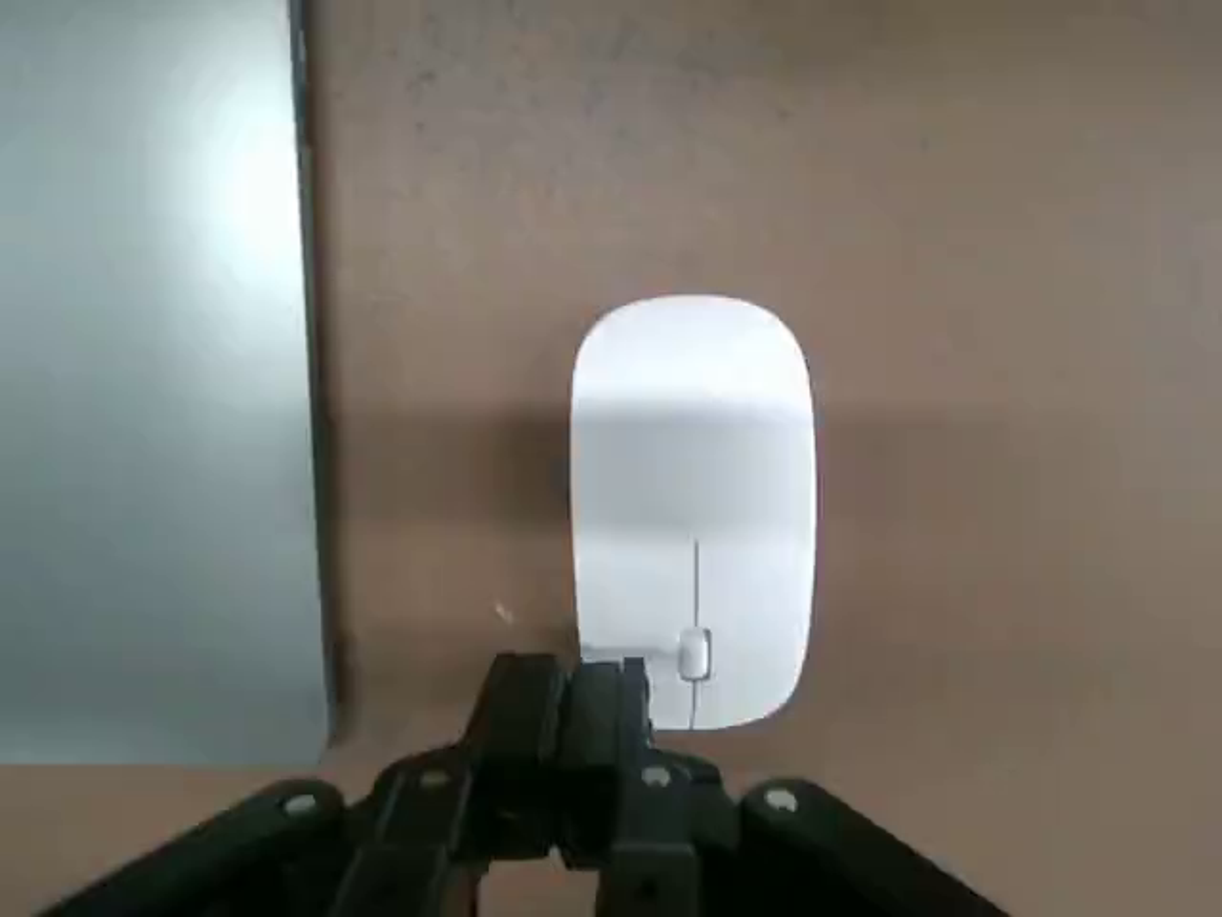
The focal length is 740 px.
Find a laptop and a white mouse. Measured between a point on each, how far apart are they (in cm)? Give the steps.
Laptop: at (163, 597), depth ≈ 18.5 cm
White mouse: at (694, 405), depth ≈ 17.9 cm
Gap across the image ≈ 14.2 cm
Depth gap = 18.5 - 17.9 = 0.6 cm
Distance = √(gap across the image² + depth gap²) = √(14.2² + 0.6²) = 14.2 cm
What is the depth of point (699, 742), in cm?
20.4
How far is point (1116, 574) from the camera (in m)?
0.200
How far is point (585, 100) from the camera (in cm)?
17.6
